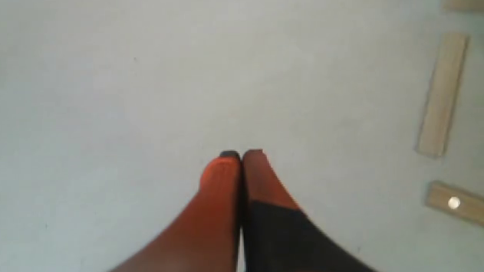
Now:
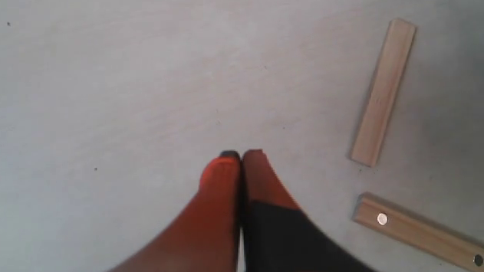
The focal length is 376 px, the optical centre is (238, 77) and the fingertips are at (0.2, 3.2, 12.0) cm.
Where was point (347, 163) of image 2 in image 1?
[415, 155]
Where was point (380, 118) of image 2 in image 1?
[442, 114]
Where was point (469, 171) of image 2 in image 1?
out of view
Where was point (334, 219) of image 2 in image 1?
[408, 203]
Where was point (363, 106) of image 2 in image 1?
[425, 105]
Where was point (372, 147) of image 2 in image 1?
[437, 140]
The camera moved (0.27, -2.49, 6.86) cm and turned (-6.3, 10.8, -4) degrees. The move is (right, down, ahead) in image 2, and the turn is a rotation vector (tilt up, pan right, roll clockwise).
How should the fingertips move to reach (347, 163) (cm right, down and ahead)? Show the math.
Match in image 1: (415, 155)
Lens distortion: small
Without the rotation = (415, 155) rotated by (6.3, -10.8, 4) degrees = (329, 118)
Shift in y = 118 - 163 = -45 px
Pixels from centre = 118 - 77 = 41 px
Depth = (focal length * move down - pixels from centre * move ahead) / shift = (376 * (-2.49) - 41 * 6.86) / (-45) = (-936.24 - 281.26) / (-45) = -1217.5 / (-45) = 27.1 cm
Right of the camera ~ 7.7 cm
Down from the camera ~ 6.2 cm
From the fingertips = (right, down, depth) - fingertips = (7.7, 6.2, 27.1) - (0.2, 3.2, 12.0) = (7.5, 3.0, 15.1) cm
Is that point where the fingertips would close? no
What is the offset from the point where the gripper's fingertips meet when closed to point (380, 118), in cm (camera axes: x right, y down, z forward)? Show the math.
Match in image 1: (442, 114)
Lens distortion: small
Without the rotation = (442, 114) rotated by (6.3, -10.8, 4) degrees = (356, 82)
Shift in y = 82 - 118 = -36 px
Pixels from centre = 82 - 77 = 5 px
Depth = (focal length * move down - pixels from centre * move ahead) / shift = (376 * (-2.49) - 5 * 6.86) / (-36) = (-936.24 - 34.3) / (-36) = -970.54 / (-36) = 27.0 cm
Right of the camera ~ 10.0 cm
Down from the camera ~ 2.9 cm
From the fingertips = (right, down, depth) - fingertips = (10.0, 2.9, 27.0) - (0.2, 3.2, 12.0) = (9.8, -0.3, 15.0) cm
Is that point where the fingertips would close? no
